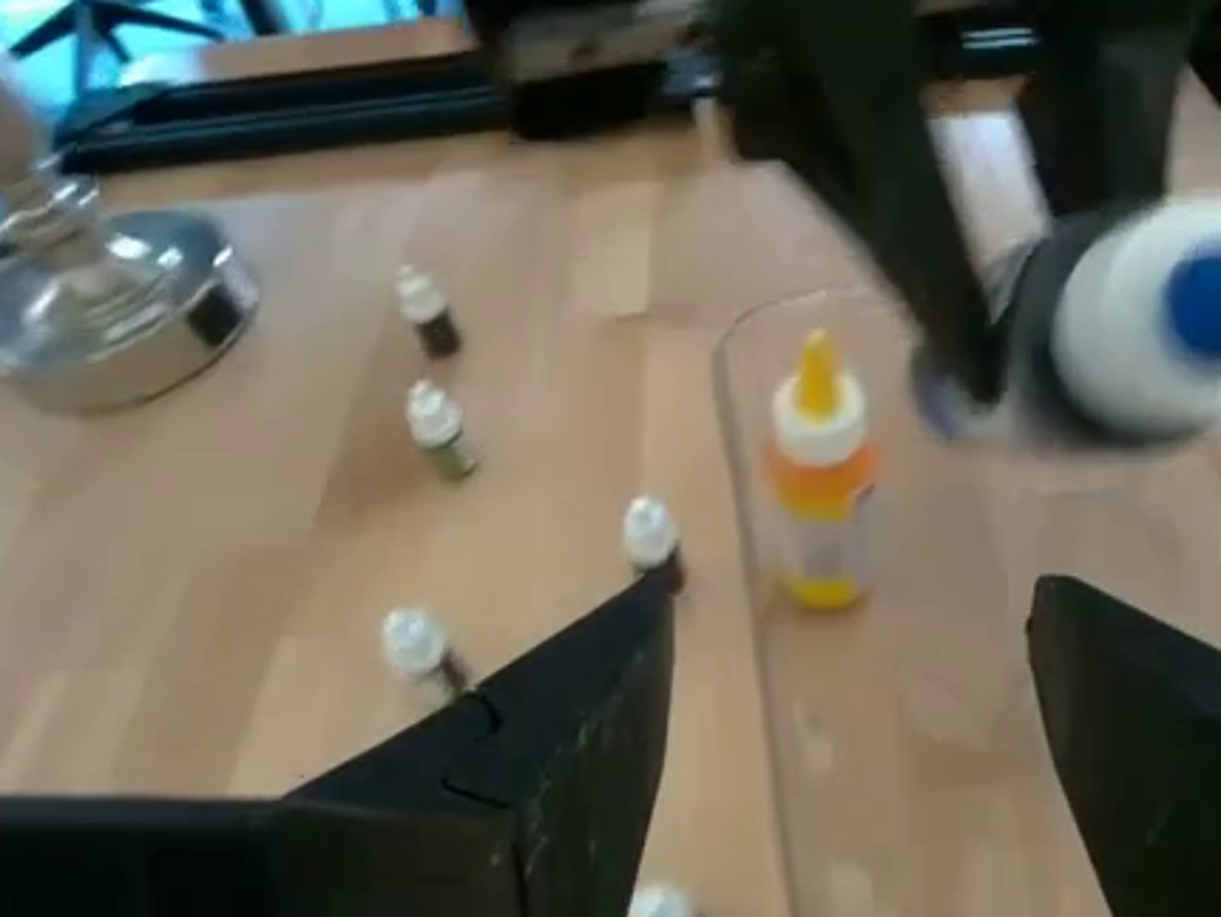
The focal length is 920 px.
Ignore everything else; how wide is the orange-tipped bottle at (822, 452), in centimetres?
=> Maybe 3.3 centimetres.
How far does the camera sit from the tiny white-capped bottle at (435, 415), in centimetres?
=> It's 37.8 centimetres away.
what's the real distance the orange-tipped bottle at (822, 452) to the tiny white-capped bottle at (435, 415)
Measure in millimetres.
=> 183 millimetres
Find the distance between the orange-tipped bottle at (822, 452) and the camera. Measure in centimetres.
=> Approximately 27.4 centimetres.
